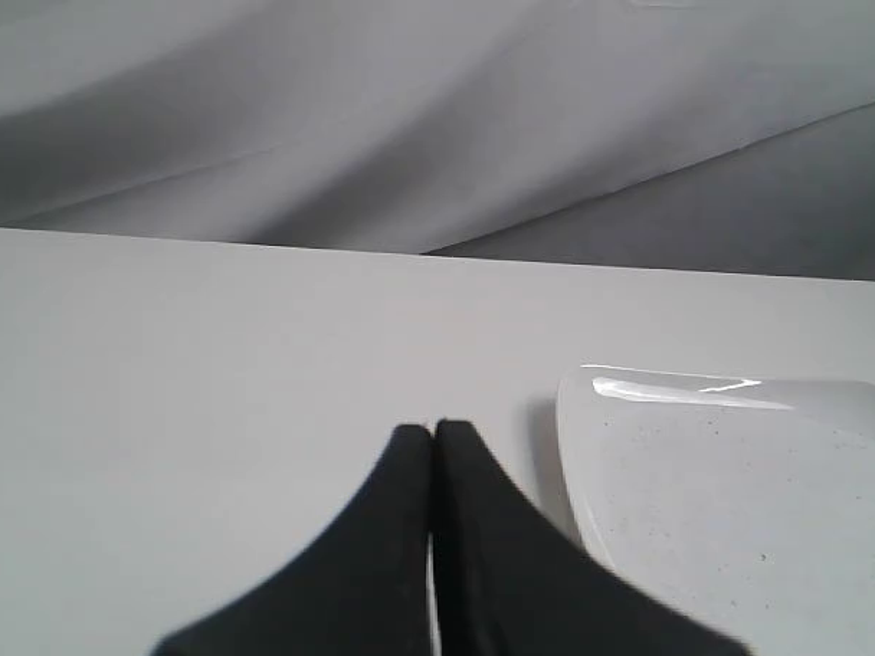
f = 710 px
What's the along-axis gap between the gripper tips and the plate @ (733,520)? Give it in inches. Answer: 8.8
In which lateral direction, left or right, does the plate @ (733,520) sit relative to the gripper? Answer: right
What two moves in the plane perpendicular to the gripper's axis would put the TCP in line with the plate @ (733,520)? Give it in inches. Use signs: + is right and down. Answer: [6.5, 6.7]
